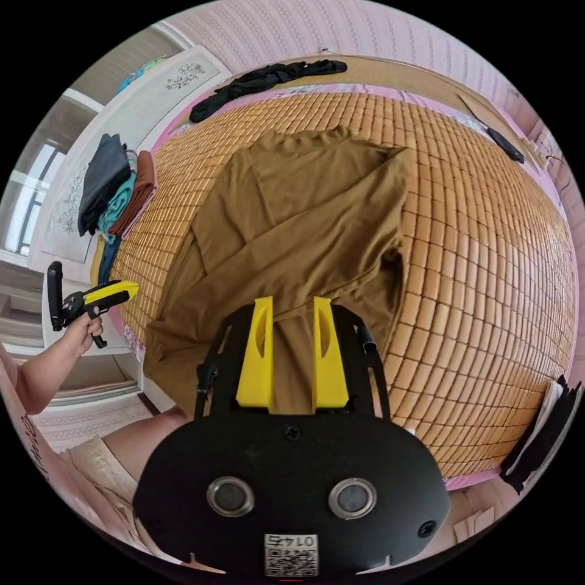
How far does the camera sit from the spot at <169, 289>?
[A] 0.312 metres
[B] 0.146 metres
A
Which lies at the greater depth: the spot at <161, 270> or the spot at <329, 270>?
[A] the spot at <329, 270>
[B] the spot at <161, 270>
B
Distance from camera to the spot at <252, 269>: does it exceed 0.1 metres?
[A] Yes
[B] No
A
What's the depth to the spot at <382, 212>?
[A] 0.215 metres
[B] 0.125 metres
[C] 0.371 metres
[D] 0.072 metres
A
What distance is the spot at <191, 320> from the camera at?
[A] 0.557 metres
[B] 0.282 metres
[C] 0.396 metres
B
